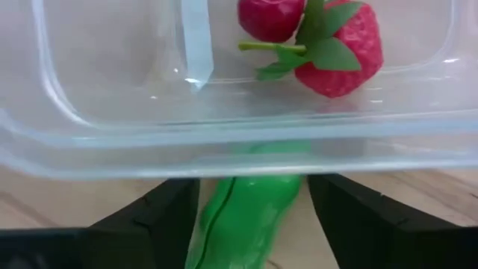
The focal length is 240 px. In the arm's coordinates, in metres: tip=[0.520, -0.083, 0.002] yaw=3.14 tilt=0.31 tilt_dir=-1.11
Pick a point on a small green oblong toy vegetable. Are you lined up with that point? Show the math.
Small green oblong toy vegetable: pixel (243, 217)
Going straight down, the gripper lands at: (262, 176)
Offset right in the picture: about -0.007 m
Offset up in the picture: about -0.014 m
Picture right, in the arm's axes = (cos(yaw), sin(yaw)) = (cos(3.14), sin(3.14)) = (-1.000, 0.002)
Picture up, in the arm's axes = (-sin(yaw), cos(yaw)) = (-0.002, -1.000)
Move = offset right * picture right + offset up * picture up = -0.007 * (-1.000, 0.002) + (-0.014) * (-0.002, -1.000) = (0.007, 0.014) m
Goal = tip + move = (0.520, -0.083) + (0.007, 0.014) = (0.527, -0.069) m
Distance to move = sqrt(0.007^2 + 0.014^2) = 0.016 m
Lined up (within 0.02 m)? 0.016 < 0.02, so yes
